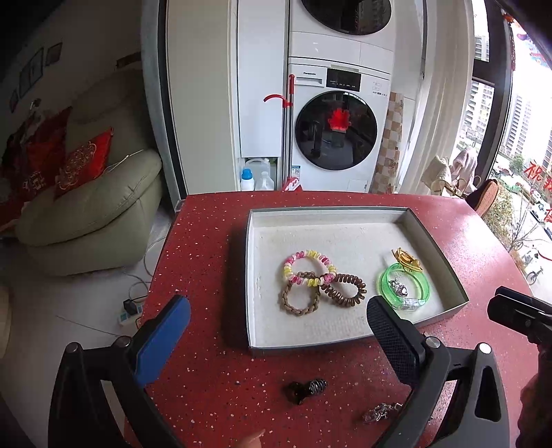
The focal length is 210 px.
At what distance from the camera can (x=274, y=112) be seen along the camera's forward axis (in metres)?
1.031

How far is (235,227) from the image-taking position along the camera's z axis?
35.2 cm

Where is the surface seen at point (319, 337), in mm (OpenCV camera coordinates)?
(45, 112, 213)

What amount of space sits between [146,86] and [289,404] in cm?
108.9

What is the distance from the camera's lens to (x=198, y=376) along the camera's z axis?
0.177 m

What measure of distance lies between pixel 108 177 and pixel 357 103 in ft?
4.173

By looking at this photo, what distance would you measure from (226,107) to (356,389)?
92.6 cm

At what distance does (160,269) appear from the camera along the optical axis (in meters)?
0.280

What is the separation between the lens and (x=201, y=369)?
0.603 feet

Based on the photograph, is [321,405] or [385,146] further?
[385,146]

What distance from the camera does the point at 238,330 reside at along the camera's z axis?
222 millimetres

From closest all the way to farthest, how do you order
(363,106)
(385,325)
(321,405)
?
(385,325)
(321,405)
(363,106)

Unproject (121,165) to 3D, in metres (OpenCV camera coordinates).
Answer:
(-0.666, -0.297, 0.690)

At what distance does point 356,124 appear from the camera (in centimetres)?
104.7

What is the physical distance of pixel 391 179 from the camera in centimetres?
132.3

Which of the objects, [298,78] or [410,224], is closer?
[410,224]

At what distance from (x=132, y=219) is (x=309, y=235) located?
70.8 centimetres

